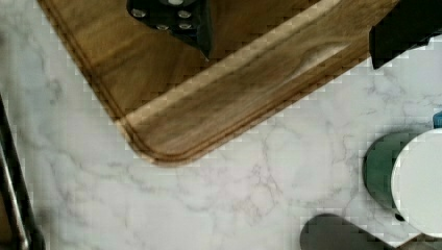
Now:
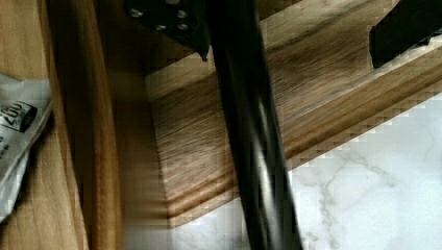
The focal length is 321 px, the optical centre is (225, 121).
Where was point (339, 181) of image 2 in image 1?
[271, 137]
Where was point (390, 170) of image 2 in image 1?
[298, 130]
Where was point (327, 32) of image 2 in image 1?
[258, 61]
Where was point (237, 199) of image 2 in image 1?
[218, 150]
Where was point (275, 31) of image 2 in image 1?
[231, 63]
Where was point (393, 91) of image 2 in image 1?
[295, 88]
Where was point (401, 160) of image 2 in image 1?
[304, 124]
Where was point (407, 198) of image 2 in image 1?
[308, 144]
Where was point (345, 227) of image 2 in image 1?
[276, 161]
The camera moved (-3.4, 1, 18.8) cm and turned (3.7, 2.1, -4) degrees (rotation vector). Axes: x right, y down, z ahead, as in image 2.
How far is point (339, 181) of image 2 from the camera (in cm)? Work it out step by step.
Same point in image 1: (271, 137)
Lens distortion: small
Without the rotation = (271, 137) rotated by (-3.7, -2.1, 4) degrees = (257, 161)
Shift in x = 257 - 339 = -82 px
Pixels from centre = 257 - 225 = 32 px
Depth = (focal length · move right - pixels from centre · move ahead) / shift = (321 · (-3.4) - 32 · 18.8) / (-82) = (-1091.4 - 601.6) / (-82) = -1693 / (-82) = 20.6 cm
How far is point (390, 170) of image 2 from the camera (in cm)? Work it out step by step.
Same point in image 1: (298, 130)
Lens distortion: small
Without the rotation = (298, 130) rotated by (-3.7, -2.1, 4) degrees = (284, 155)
Shift in x = 284 - 390 = -106 px
Pixels from centre = 284 - 225 = 59 px
Depth = (focal length · move right - pixels from centre · move ahead) / shift = (321 · (-3.4) - 59 · 18.8) / (-106) = (-1091.4 - 1109.2) / (-106) = -2200.6 / (-106) = 20.8 cm
